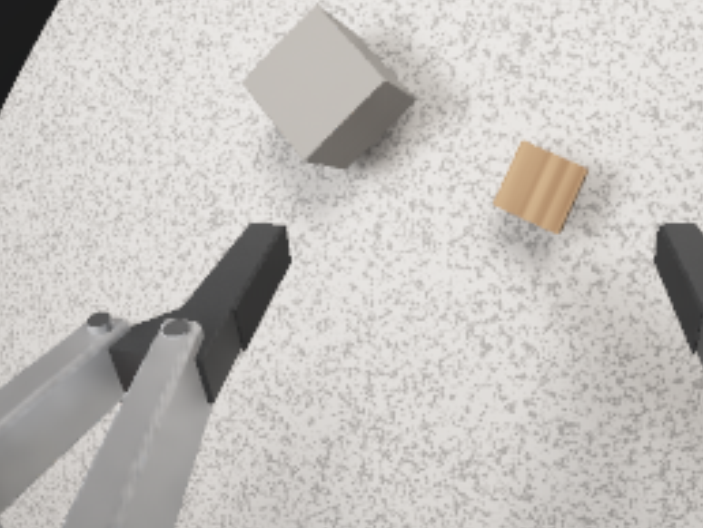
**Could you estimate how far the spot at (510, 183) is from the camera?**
about 20.1 cm

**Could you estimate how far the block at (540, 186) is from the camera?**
about 19.8 cm

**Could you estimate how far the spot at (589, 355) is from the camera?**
about 21.8 cm

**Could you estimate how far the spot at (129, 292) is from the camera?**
about 28.7 cm

